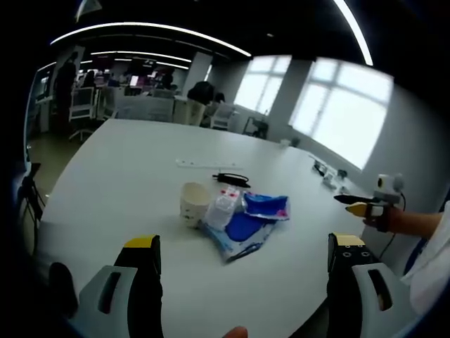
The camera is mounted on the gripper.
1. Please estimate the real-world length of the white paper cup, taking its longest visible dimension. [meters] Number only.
0.098
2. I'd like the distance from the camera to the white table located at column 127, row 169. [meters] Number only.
0.378
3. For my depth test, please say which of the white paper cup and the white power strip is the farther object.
white power strip
